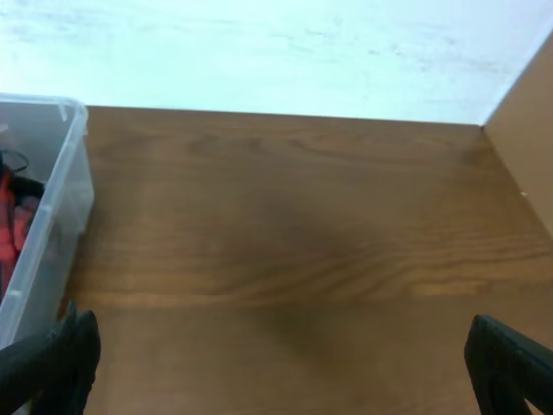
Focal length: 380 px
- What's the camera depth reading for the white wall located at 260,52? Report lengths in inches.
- 22.4 inches
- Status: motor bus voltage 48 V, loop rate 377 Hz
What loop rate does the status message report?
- 377 Hz
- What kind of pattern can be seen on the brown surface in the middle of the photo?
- It has a wood grain pattern with darker, wavy streaks.
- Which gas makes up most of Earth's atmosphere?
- Nitrogen
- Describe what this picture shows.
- A brown wood-grain surface lies in front of a pale wall, with a translucent container holding red and black items on the left and dark gripper fingertips at the lower edges.
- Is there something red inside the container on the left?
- Yes, there is something red inside it.
